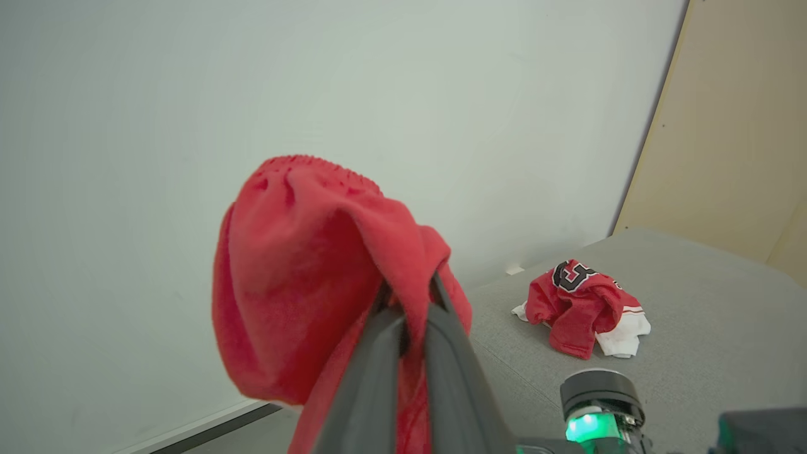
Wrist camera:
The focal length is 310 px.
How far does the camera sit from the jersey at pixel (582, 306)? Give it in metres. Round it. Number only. 0.47
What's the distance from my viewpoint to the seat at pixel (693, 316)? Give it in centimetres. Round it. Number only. 58
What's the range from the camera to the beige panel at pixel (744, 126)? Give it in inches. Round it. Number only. 45
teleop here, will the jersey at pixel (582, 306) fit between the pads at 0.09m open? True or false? false
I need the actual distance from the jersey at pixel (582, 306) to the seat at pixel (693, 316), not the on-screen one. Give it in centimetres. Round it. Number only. 31
